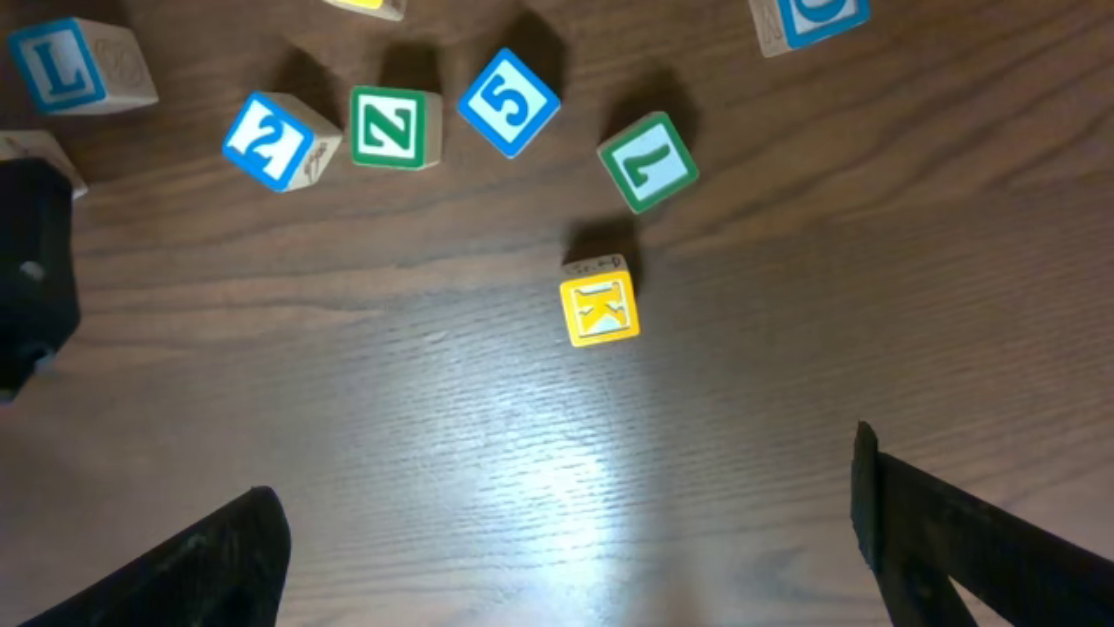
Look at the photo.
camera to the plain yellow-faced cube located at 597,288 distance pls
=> ~24.0 cm.
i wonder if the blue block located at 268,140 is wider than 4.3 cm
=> No.
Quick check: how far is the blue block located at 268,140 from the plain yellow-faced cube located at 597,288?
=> ~14.6 cm.
